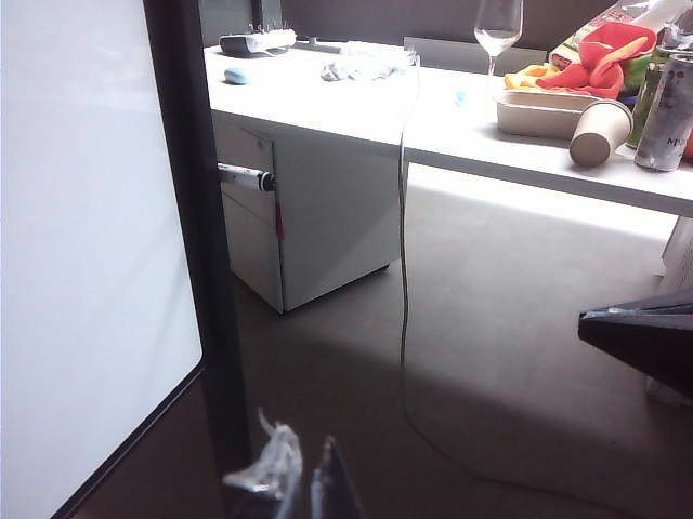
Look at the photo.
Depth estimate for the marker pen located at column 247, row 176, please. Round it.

40 cm.

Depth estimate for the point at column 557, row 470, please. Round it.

112 cm.

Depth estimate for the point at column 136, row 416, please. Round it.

40 cm.

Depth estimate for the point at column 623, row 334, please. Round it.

19 cm.

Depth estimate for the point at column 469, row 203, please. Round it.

229 cm.

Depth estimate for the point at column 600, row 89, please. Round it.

94 cm.

